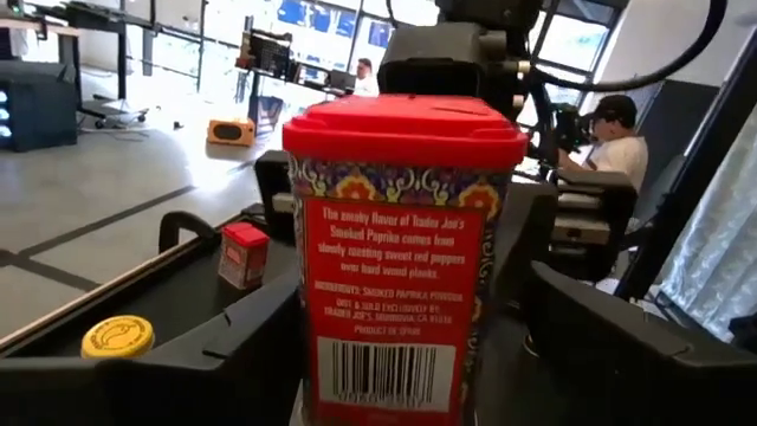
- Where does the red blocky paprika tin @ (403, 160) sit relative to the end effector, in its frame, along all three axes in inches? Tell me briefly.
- You'd move 0.2 inches left, 1.7 inches up and 1.2 inches back.
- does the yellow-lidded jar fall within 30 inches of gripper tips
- yep
